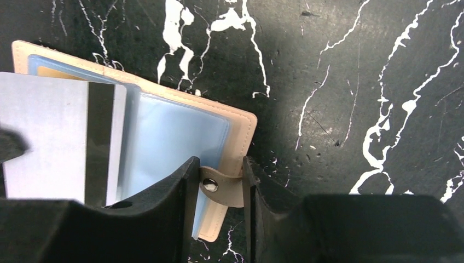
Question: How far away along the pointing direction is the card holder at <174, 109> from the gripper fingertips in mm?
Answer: 25 millimeters.

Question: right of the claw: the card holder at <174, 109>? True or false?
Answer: False.

